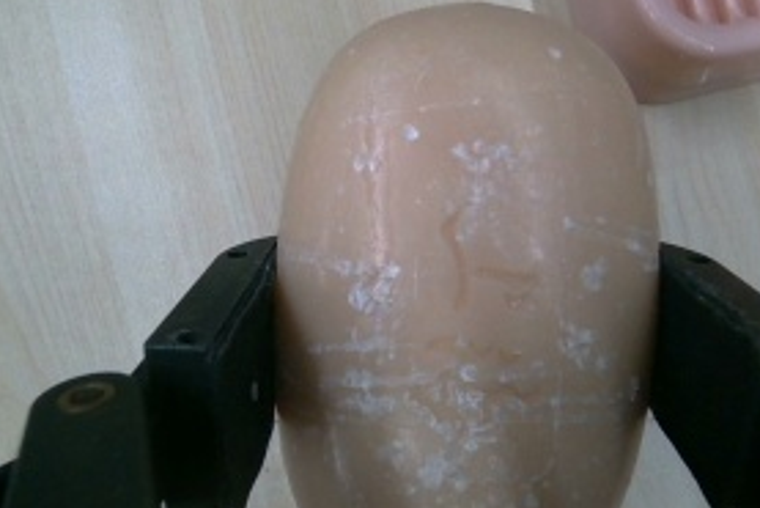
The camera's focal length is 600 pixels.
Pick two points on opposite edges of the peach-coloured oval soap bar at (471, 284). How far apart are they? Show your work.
Physical span ≈ 5.1 cm
Edges: (278, 284), (657, 284)
Span in pixels = 657 - 278 = 379 px
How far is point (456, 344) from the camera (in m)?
0.068
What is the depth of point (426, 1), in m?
0.168
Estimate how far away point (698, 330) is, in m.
0.076
